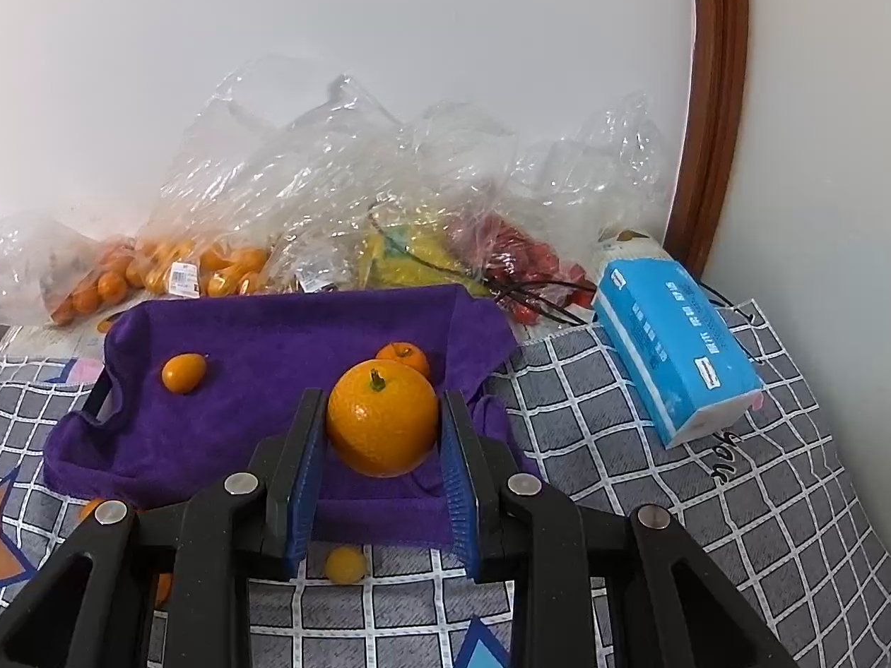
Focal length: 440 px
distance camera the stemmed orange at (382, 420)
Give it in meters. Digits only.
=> 0.100
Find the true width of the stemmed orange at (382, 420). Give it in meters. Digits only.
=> 0.028
